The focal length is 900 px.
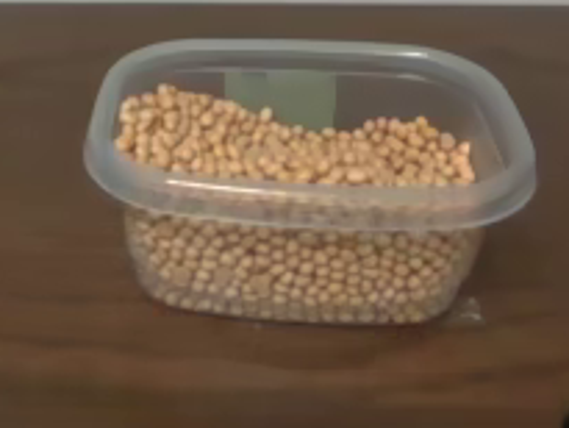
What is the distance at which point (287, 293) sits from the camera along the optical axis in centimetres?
34.5

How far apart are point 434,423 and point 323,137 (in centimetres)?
12.6

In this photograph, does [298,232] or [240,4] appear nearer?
[298,232]

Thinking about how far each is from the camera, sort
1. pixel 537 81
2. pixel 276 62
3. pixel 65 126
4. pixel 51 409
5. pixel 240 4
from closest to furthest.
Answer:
pixel 51 409 → pixel 276 62 → pixel 65 126 → pixel 537 81 → pixel 240 4

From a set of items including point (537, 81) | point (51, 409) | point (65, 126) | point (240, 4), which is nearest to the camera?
point (51, 409)

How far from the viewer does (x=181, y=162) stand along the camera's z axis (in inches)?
13.26

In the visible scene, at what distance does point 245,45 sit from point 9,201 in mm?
131

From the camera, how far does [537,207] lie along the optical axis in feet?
1.44

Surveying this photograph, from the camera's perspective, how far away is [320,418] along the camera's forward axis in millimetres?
325

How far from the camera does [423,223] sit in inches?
12.23

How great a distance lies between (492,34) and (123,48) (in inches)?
9.14

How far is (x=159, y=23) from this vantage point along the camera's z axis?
1.904 ft

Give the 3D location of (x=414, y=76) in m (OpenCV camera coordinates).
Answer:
(0.054, -0.059, 0.398)

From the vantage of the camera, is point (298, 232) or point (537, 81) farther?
point (537, 81)

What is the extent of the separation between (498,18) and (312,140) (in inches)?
10.95

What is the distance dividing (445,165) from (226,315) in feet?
0.34

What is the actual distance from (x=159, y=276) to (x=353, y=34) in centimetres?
28.9

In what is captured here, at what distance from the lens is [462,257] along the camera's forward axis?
34.1cm

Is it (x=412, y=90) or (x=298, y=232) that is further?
(x=412, y=90)

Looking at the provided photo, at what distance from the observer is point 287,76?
1.297 feet

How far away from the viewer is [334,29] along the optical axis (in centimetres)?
58.7

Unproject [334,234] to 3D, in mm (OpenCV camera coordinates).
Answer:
(16, 7, 324)

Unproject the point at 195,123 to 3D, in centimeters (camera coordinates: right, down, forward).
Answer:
(-3.6, -3.7, 36.6)
